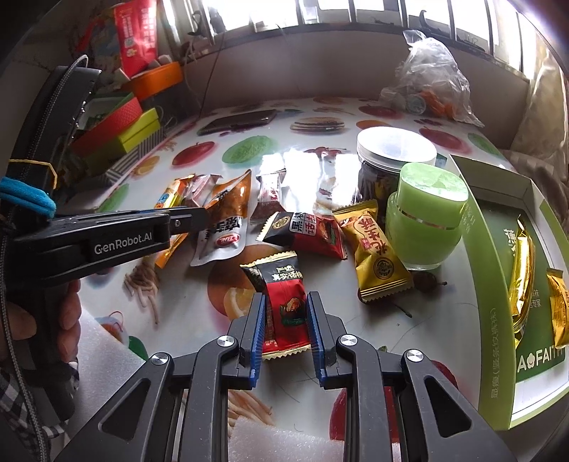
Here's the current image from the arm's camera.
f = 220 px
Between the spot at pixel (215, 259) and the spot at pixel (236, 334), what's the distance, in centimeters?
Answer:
It's about 9.6 centimeters.
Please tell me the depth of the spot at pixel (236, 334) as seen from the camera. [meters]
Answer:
Maybe 0.084 meters.
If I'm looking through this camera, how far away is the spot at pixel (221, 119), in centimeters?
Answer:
The camera is 43.7 centimeters from the spot at pixel (221, 119).
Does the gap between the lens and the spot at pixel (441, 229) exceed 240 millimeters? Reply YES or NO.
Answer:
NO
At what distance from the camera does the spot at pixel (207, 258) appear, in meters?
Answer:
The depth is 0.173 meters.
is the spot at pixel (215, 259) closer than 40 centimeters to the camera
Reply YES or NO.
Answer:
YES
